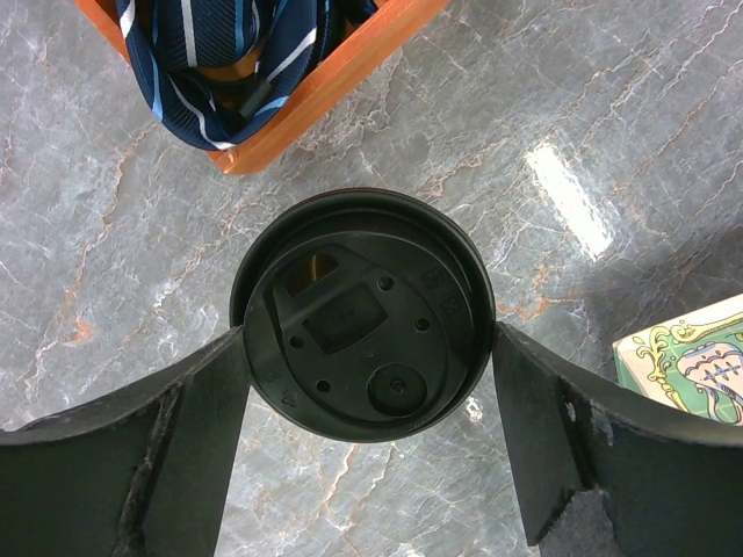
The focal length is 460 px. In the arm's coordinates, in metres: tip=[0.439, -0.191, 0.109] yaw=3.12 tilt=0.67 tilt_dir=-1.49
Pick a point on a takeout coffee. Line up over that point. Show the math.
Takeout coffee: pixel (361, 306)
Spot straight below the gripper: (373, 337)
Error right in the picture ≈ -0.002 m
Error up in the picture ≈ 0.012 m
Picture right, in the arm's axes = (cos(yaw), sin(yaw)) = (cos(3.12), sin(3.12)) = (-1.000, 0.022)
Picture up, in the arm's axes = (-sin(yaw), cos(yaw)) = (-0.022, -1.000)
Move = error right · picture right + error up · picture up = -0.002 · (-1.000, 0.022) + 0.012 · (-0.022, -1.000) = (0.002, -0.012) m
Target = tip + move = (0.439, -0.191) + (0.002, -0.012) = (0.441, -0.203) m
Distance to move = √(0.002² + (-0.012)²) = 0.012 m
Lined up to begin with (within 0.02 m)? 0.012 < 0.02, so yes
